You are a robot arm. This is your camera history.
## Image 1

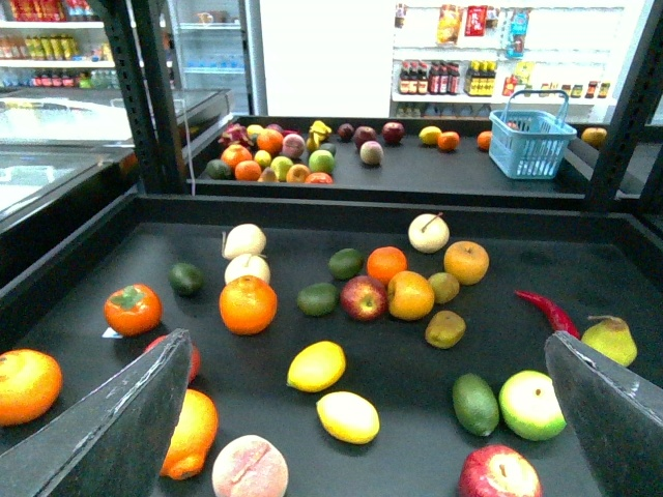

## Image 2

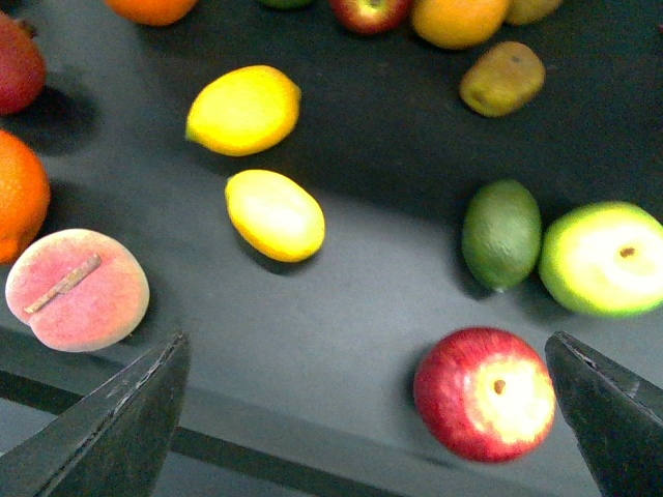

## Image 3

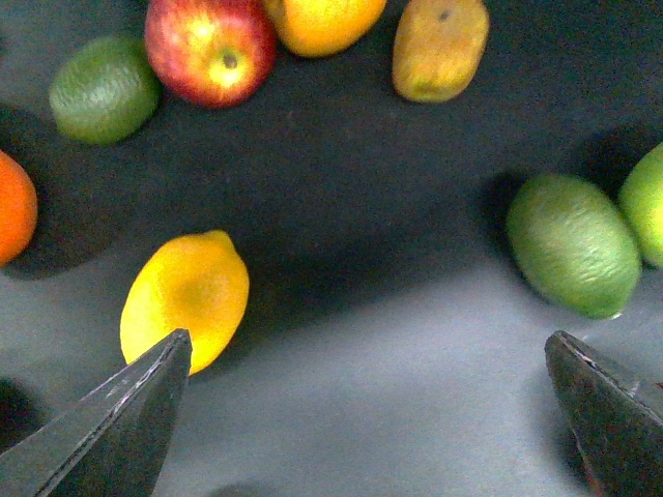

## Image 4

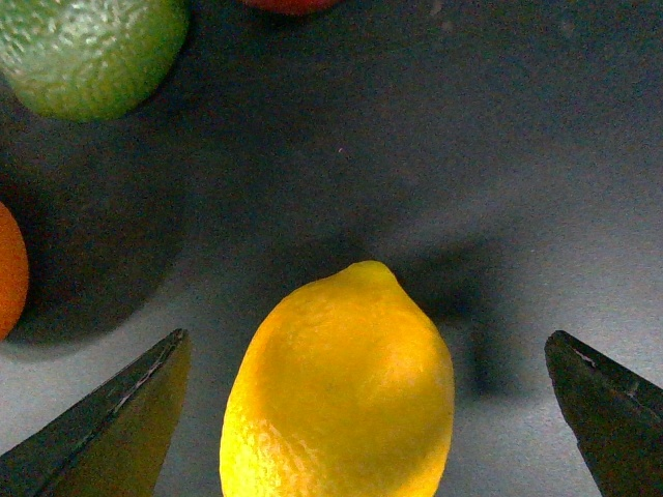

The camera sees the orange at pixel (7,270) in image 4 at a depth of 165 mm.
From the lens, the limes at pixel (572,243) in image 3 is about 210 mm away.
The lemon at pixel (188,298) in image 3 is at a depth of 213 mm.
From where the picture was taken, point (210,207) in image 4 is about 175 mm away.
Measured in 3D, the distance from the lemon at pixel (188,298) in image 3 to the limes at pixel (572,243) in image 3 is 200 mm.
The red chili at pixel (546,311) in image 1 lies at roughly 737 mm from the camera.
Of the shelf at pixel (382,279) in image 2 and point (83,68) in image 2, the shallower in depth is the shelf at pixel (382,279) in image 2.
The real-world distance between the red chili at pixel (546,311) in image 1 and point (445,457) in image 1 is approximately 361 mm.
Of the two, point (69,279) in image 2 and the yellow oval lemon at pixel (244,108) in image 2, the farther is the yellow oval lemon at pixel (244,108) in image 2.
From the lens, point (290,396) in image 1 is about 601 mm away.
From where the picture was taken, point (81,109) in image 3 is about 272 mm away.
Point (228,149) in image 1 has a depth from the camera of 1462 mm.
